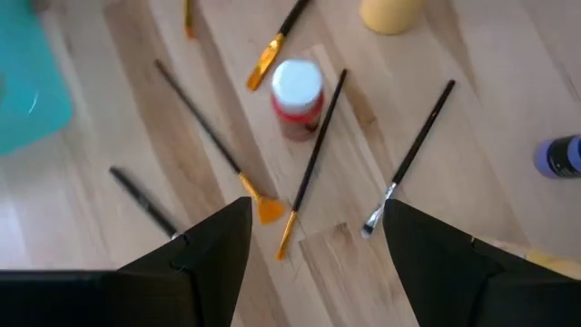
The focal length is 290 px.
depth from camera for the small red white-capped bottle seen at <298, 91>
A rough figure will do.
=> Approximately 16cm.
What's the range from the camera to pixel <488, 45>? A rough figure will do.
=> Maybe 26cm.
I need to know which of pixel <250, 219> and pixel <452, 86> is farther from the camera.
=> I'd go with pixel <452, 86>.
